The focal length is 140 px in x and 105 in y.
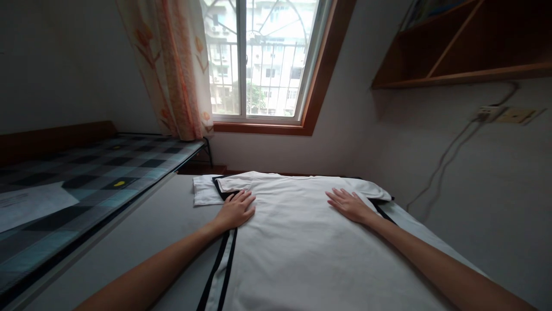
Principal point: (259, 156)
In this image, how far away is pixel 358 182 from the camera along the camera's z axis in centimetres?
55.8

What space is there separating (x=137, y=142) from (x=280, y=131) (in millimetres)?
1215

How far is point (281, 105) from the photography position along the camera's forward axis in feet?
20.864

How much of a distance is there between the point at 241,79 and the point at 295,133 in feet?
2.328

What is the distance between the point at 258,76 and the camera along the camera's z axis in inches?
253.32

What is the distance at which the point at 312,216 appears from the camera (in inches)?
15.56

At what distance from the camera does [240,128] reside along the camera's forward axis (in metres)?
1.207

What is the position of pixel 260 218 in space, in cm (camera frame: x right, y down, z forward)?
(0.2, 23.1, 38.2)

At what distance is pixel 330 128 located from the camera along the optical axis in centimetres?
114.3

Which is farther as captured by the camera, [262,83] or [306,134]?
[262,83]

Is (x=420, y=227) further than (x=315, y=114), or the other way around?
(x=315, y=114)

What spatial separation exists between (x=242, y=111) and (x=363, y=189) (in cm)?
111.7

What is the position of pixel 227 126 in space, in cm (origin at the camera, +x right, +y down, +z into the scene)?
(-28.3, -33.7, 119.4)

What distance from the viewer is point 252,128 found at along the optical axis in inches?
47.52

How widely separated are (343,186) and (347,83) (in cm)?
96.8

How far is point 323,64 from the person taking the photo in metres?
0.898

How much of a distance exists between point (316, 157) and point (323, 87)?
75.3cm

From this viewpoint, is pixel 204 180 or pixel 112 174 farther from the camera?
pixel 112 174

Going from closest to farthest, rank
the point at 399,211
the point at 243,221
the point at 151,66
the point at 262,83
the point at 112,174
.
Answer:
the point at 243,221 < the point at 399,211 < the point at 112,174 < the point at 151,66 < the point at 262,83

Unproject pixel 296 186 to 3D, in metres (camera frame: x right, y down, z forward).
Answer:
(0.137, 0.153, 0.512)

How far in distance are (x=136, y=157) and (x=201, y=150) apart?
41.8 cm

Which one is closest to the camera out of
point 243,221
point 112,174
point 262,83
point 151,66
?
point 243,221

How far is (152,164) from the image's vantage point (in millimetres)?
817
